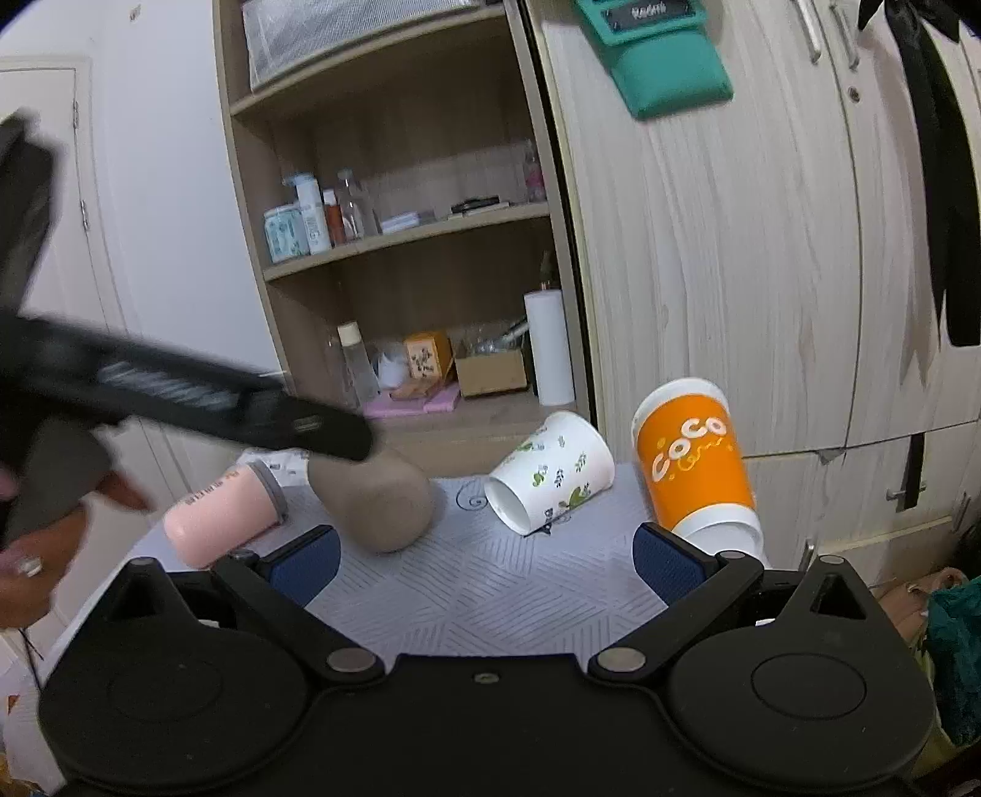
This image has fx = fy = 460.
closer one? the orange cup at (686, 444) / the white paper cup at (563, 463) the orange cup
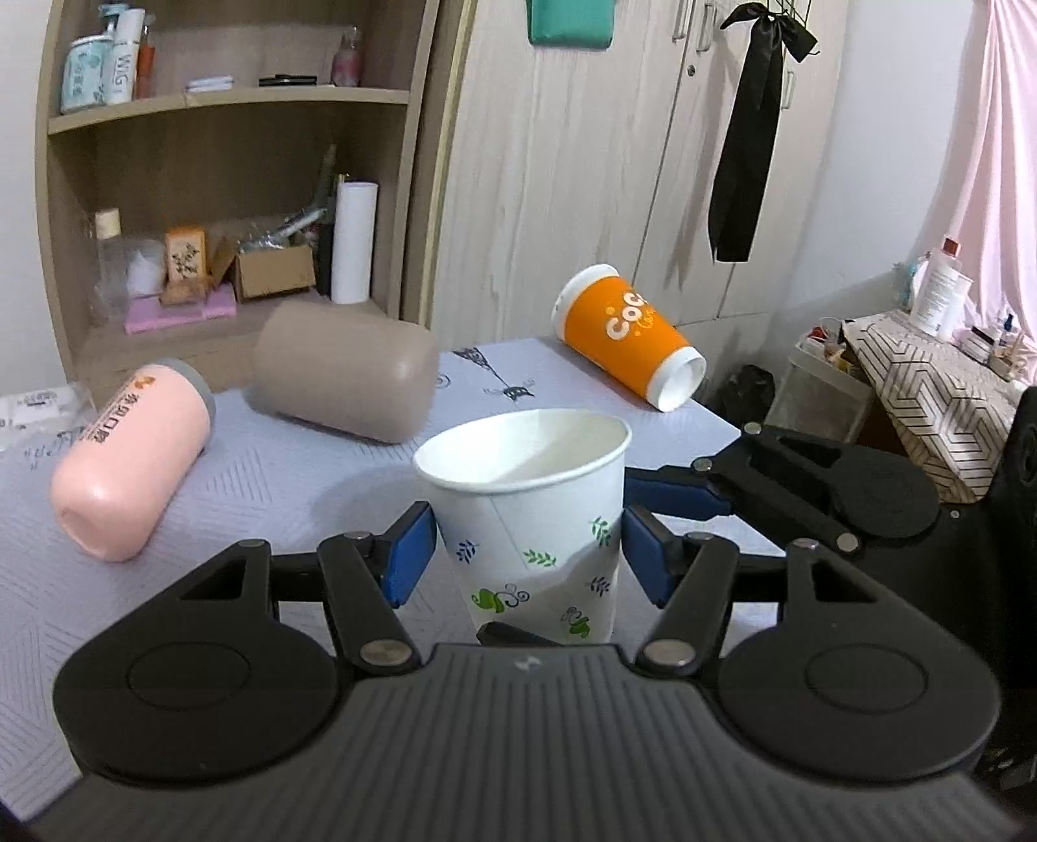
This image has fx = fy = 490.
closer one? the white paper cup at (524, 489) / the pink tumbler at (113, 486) the white paper cup
